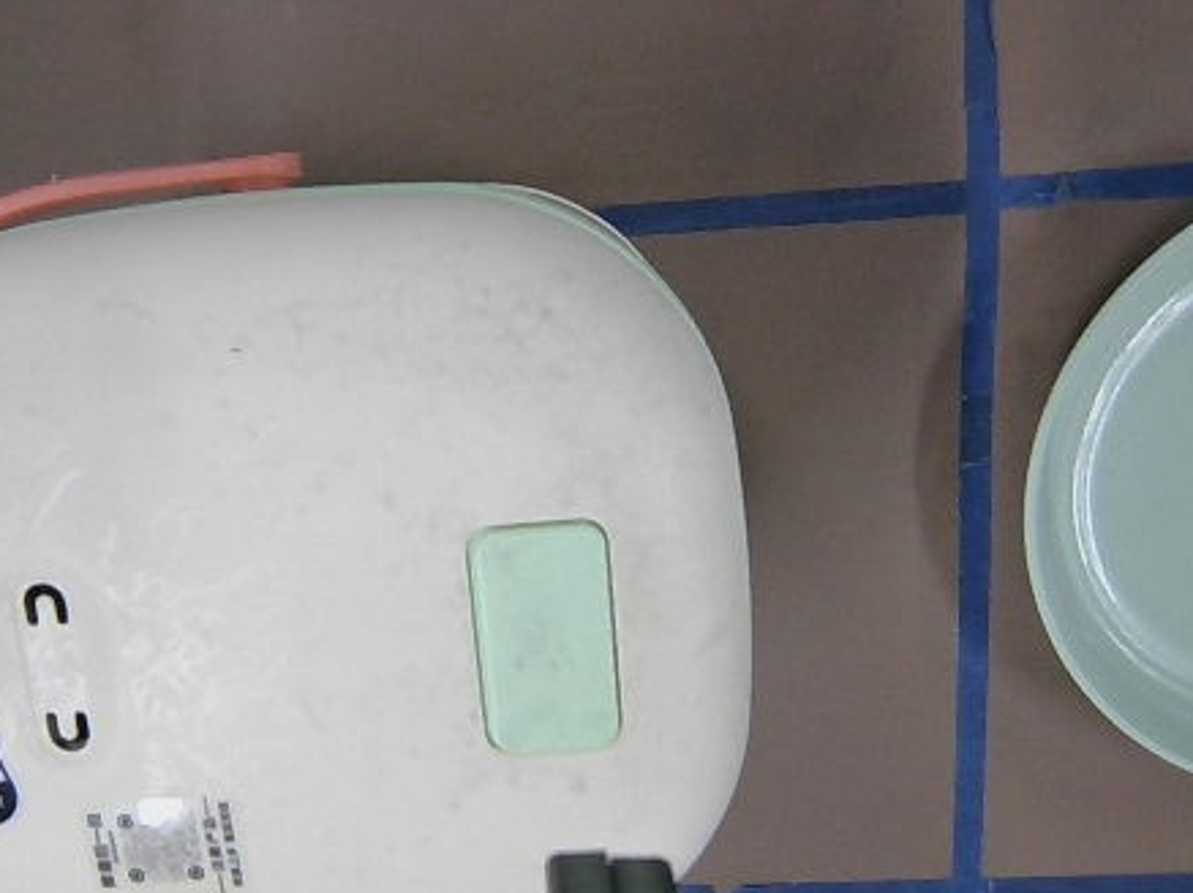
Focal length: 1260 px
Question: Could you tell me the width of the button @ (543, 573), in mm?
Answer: About 25 mm across.

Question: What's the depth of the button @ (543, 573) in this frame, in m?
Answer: It's 0.230 m away.

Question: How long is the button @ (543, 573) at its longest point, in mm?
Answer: 45 mm end to end.

